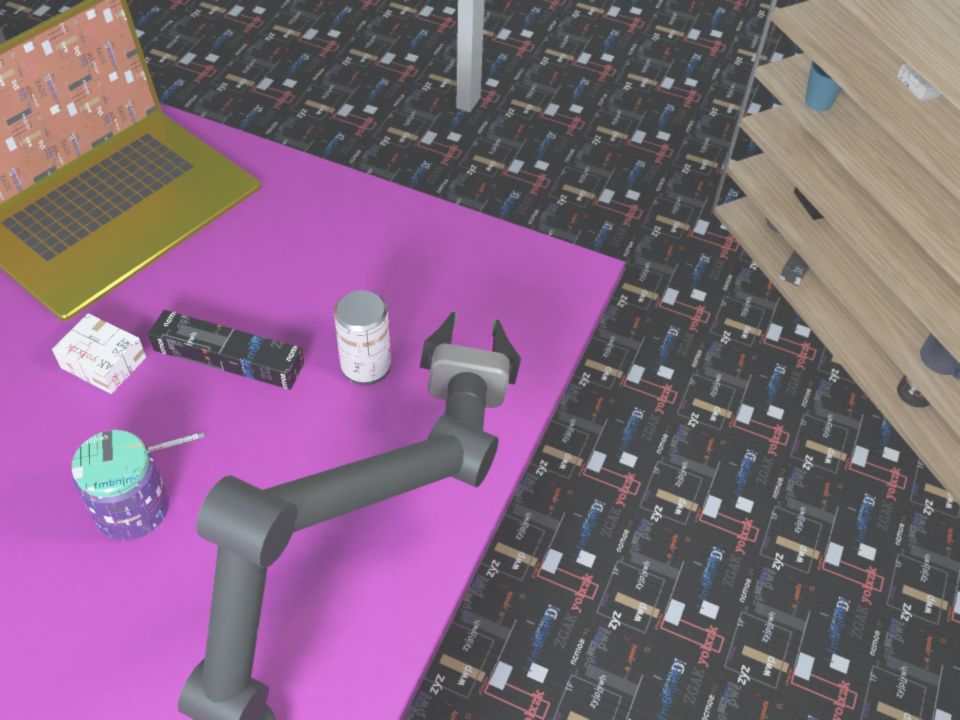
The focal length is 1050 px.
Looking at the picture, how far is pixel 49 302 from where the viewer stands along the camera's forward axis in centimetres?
142.1

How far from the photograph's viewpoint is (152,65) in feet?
8.860

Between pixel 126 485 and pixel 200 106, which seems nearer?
pixel 126 485

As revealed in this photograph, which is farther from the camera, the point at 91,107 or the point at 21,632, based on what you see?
the point at 91,107

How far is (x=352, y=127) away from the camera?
8.464 ft

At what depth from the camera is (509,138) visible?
2573 mm

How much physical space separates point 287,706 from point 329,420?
1.201 ft

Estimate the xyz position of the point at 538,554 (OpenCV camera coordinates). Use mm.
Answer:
(106, 353, 1897)

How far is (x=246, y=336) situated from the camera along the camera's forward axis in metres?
1.364

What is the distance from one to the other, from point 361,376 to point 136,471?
316 mm

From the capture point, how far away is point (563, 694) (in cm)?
174.3

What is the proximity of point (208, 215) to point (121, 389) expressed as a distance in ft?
1.025

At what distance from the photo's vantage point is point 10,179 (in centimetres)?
151.2

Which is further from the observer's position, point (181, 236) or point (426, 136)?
point (426, 136)

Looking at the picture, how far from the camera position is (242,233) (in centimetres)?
152.6

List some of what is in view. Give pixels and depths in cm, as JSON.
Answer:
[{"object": "pencil", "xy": [176, 442], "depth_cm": 130.0}, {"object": "jar", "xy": [120, 484], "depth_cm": 114.0}]

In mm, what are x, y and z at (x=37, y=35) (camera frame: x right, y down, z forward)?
(-608, -446, 1435)

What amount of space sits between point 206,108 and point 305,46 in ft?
1.116
